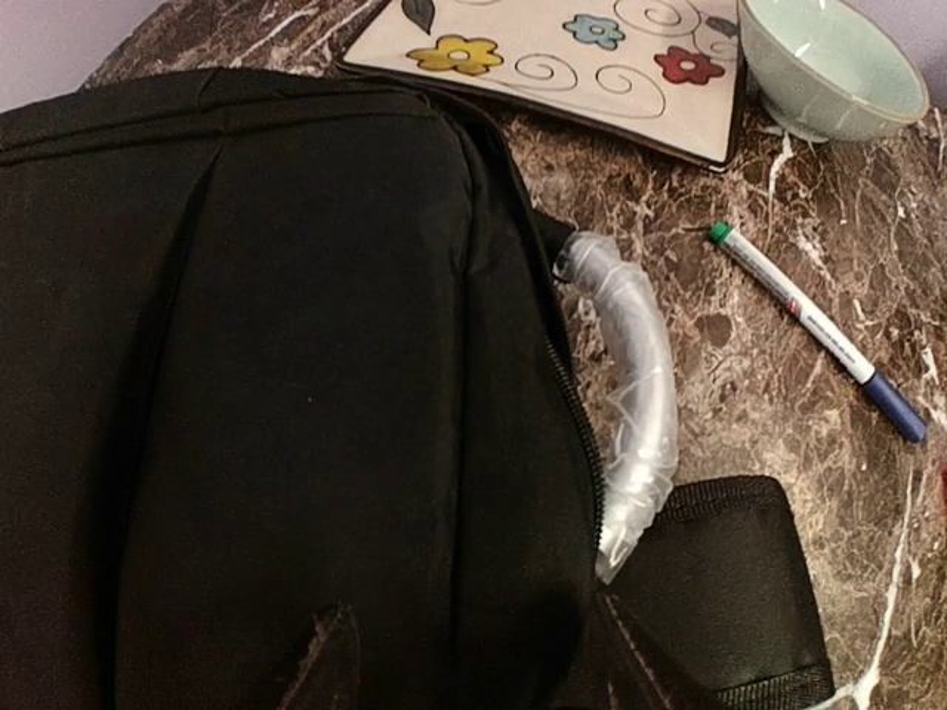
Operator: Would 'it's to the right of the floral notebook @ (645, 70)' be a correct hint for locating the pen @ (879, 391) in this photo?
Robot: yes
Operator: Which way in the image should the floral notebook @ (645, 70) be dragged so it ends up nearer the pen @ (879, 391), left or right?
Robot: right
Operator: Sweeping your gaze up the frame from its lower edge, which would you notice first, the pen @ (879, 391) or the floral notebook @ (645, 70)?
Robot: the pen
Operator: Sweeping upward from the bottom border of the picture, would the pen @ (879, 391) be reached before the floral notebook @ (645, 70)?
Robot: yes
